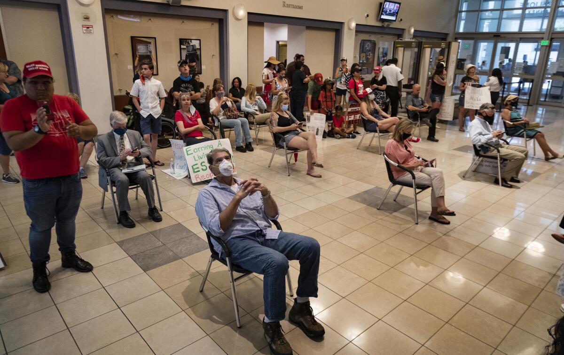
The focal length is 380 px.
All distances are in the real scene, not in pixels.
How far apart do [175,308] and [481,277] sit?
2.72 metres

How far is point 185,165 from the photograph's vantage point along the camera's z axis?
591 centimetres

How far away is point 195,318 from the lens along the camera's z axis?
2844mm

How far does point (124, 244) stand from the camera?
3885 millimetres

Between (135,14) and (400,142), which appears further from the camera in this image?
(135,14)

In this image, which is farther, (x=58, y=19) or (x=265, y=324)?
(x=58, y=19)

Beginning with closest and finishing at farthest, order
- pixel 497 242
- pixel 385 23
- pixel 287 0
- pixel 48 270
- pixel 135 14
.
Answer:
1. pixel 48 270
2. pixel 497 242
3. pixel 135 14
4. pixel 287 0
5. pixel 385 23

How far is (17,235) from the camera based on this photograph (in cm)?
404

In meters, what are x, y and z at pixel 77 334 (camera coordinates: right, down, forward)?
(-1.42, 1.09, 2.65)

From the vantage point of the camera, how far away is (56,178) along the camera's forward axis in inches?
117

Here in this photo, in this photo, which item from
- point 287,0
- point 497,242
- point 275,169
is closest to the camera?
point 497,242

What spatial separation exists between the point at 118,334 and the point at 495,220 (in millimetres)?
4326

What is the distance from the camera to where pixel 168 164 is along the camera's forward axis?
260 inches

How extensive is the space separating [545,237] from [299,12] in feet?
28.6

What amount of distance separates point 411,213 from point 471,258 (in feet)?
3.63

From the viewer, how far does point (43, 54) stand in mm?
7234

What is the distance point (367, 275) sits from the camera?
3.45 meters

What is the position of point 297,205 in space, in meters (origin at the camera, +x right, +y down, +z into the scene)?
(0.20, 0.36, 4.98)

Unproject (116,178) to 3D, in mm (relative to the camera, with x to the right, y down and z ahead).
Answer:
(-1817, 8, 4203)

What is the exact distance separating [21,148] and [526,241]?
488cm

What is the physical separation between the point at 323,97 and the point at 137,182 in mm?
5506

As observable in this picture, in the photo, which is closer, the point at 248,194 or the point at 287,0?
the point at 248,194

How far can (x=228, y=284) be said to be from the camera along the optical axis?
10.7 feet
